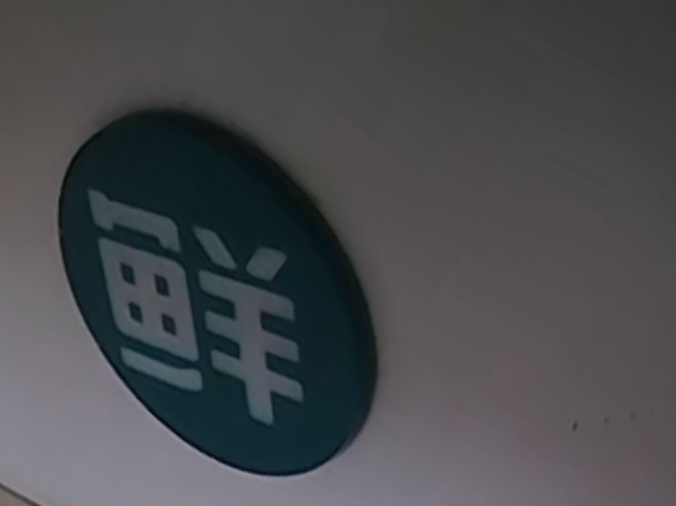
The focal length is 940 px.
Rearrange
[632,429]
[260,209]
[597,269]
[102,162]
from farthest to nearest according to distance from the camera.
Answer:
[102,162] → [260,209] → [632,429] → [597,269]

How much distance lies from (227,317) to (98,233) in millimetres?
185

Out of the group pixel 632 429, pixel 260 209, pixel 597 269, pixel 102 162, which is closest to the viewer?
pixel 597 269

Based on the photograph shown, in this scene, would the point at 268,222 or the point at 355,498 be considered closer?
the point at 268,222

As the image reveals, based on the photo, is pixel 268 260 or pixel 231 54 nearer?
pixel 268 260

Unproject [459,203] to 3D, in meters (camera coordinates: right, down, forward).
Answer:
(0.097, -0.040, 0.744)

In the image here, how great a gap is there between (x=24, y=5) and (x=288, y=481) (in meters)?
0.667

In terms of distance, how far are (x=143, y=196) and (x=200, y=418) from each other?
0.900 feet

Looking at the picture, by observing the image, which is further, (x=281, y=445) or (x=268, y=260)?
(x=281, y=445)

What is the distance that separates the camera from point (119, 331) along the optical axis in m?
1.099

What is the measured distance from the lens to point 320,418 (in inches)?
37.69

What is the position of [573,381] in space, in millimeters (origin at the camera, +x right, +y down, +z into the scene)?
(199, 109, 784)

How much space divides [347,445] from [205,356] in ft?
0.606

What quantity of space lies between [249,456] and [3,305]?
680mm

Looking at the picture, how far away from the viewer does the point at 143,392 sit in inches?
44.33

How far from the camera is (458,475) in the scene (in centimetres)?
90.6

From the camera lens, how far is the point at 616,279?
66.5 cm

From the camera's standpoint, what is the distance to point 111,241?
40.28 inches

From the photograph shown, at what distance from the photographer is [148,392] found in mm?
1121

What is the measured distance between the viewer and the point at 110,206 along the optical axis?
100.4 cm

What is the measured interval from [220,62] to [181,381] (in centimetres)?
35.8

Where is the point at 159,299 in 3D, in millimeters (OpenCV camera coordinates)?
(-194, 51, 1024)

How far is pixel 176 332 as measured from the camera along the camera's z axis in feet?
3.382
